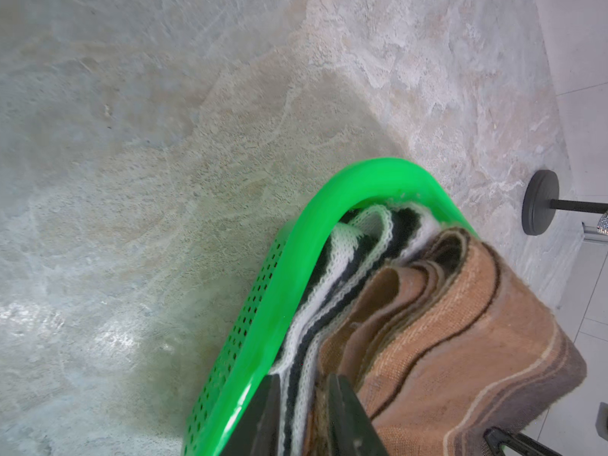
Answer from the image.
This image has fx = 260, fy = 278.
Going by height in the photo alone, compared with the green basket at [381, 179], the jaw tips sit lower.
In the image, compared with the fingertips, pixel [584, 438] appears lower.
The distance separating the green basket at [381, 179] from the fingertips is 10.0 cm.
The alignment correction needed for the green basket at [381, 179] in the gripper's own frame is 4.0 cm to the right and 4.9 cm up.
